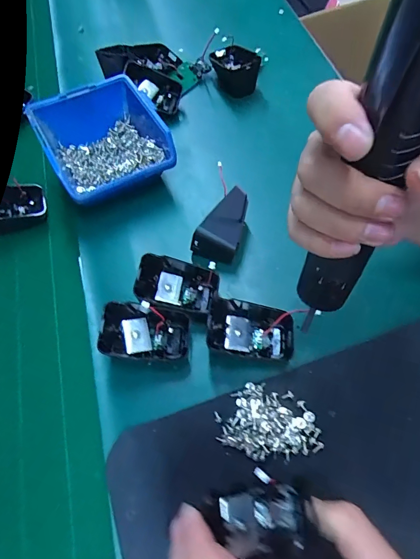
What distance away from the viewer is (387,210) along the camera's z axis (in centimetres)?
16.9

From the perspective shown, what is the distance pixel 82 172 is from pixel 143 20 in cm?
32.6

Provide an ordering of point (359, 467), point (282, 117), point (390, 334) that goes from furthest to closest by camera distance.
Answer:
point (282, 117)
point (390, 334)
point (359, 467)

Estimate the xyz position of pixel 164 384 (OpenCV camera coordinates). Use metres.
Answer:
(-0.037, 0.084, 0.294)

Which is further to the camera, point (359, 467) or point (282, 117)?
point (282, 117)

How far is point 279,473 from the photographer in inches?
10.00

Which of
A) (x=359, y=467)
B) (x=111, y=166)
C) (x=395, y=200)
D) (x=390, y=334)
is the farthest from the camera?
(x=111, y=166)

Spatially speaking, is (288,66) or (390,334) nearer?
(390,334)

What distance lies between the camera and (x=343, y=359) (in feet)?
0.950

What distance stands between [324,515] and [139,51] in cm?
51.6

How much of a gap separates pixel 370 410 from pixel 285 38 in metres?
0.485

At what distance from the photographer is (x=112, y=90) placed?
0.389m

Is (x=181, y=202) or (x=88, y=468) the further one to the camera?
(x=181, y=202)

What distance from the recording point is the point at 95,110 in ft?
1.307

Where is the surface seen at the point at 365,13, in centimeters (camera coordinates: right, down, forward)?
(32.9, -56.5, 77.7)

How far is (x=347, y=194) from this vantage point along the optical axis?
0.558 feet

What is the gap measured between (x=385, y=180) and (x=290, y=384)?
0.173 metres

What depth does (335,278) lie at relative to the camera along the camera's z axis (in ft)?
0.724

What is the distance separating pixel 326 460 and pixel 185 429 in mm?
103

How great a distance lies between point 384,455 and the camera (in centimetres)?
26.2

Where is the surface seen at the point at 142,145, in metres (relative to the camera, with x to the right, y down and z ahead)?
(-0.069, -0.138, 0.379)

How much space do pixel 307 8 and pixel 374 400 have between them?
993mm

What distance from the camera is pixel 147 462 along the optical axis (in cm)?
26.1
